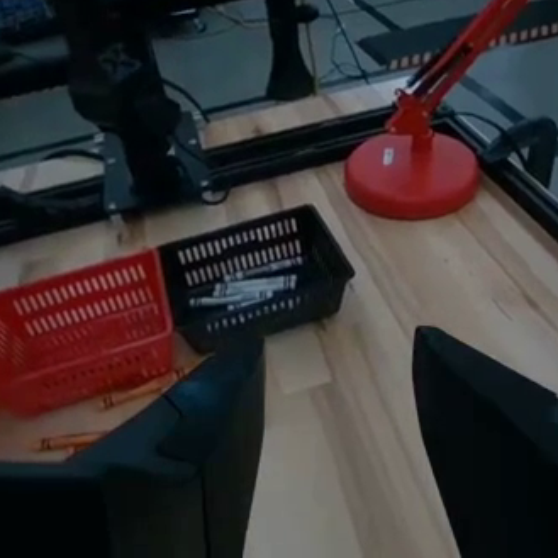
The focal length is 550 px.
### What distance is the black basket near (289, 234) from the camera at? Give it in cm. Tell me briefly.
In camera coordinates, the black basket near (289, 234) has a depth of 53.3 cm.

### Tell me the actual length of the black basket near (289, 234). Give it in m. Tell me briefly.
Lengthwise, the black basket near (289, 234) comes in at around 0.166 m.

